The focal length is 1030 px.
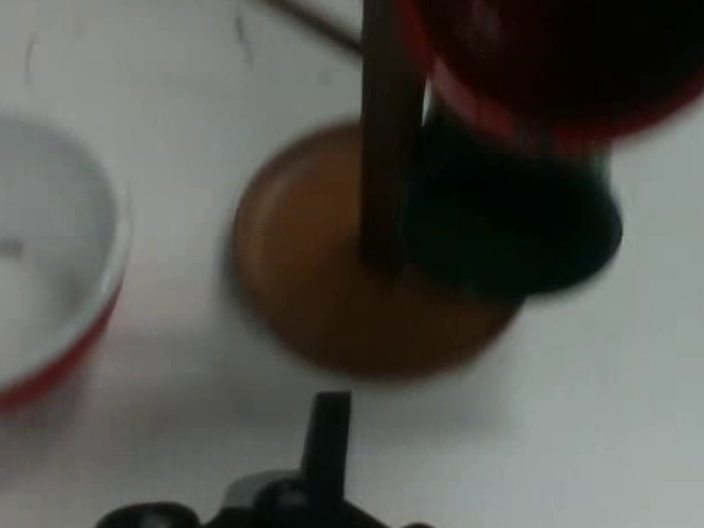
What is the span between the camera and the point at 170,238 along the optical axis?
1.697 feet

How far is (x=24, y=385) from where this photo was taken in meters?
0.42

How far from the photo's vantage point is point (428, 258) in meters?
0.41

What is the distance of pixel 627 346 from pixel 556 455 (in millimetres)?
67

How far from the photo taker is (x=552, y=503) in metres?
0.44

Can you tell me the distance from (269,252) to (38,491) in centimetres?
14.5

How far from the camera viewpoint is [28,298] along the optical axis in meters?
0.49

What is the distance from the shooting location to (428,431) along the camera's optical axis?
1.509 ft

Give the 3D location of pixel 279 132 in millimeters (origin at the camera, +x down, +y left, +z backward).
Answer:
(-71, 39, -554)

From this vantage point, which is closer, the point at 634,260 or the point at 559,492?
the point at 559,492

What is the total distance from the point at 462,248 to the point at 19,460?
0.21 meters

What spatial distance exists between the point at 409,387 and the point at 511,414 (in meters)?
0.05

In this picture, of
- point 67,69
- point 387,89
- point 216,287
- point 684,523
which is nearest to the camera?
point 387,89

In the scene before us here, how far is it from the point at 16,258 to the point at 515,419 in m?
0.24

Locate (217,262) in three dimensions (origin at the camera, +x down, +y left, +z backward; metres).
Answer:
(-0.001, 0.065, -0.509)

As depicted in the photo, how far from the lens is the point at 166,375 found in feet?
1.56

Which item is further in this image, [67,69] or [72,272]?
[67,69]

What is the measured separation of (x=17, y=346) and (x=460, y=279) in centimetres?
20.3

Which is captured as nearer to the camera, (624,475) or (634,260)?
(624,475)

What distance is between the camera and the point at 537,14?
0.34 metres

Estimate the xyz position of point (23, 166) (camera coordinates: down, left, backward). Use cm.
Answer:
(-4.5, 15.0, -48.3)

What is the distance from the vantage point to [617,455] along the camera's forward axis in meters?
0.45

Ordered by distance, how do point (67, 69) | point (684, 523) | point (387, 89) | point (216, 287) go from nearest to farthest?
point (387, 89)
point (684, 523)
point (216, 287)
point (67, 69)
